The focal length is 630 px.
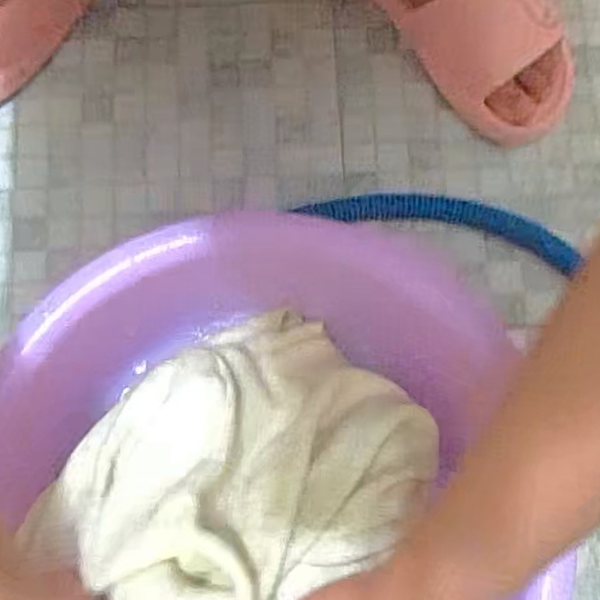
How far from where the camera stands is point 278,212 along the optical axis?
50.9 cm

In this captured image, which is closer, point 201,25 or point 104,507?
point 104,507

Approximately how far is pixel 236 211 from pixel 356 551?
279 millimetres

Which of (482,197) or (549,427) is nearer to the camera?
(549,427)

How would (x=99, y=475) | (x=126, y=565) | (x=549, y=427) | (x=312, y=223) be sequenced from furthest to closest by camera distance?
(x=312, y=223) → (x=99, y=475) → (x=126, y=565) → (x=549, y=427)

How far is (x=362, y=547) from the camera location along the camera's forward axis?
33.6 centimetres

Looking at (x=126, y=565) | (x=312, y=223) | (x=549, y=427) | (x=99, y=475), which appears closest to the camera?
(x=549, y=427)

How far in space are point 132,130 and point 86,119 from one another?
1.56 inches

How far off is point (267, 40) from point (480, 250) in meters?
0.256

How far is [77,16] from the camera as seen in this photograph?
544 millimetres

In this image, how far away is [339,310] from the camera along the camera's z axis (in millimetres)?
472

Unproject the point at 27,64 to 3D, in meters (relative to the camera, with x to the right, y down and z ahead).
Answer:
(-0.230, -0.198, 0.532)

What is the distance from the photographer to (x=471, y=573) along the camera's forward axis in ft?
0.853

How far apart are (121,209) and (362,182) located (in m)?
0.199

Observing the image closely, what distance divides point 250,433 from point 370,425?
0.260ft

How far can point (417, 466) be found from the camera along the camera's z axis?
36.0 centimetres

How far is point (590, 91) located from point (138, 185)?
39.3 cm

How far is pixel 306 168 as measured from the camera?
524 millimetres

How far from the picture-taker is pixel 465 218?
52.2 cm

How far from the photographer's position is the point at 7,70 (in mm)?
524

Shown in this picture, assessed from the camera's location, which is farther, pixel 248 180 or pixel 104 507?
pixel 248 180

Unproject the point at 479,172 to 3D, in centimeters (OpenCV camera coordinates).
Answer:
(14.9, -10.6, 53.2)

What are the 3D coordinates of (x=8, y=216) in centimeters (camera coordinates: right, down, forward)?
(-23.8, -6.8, 50.8)
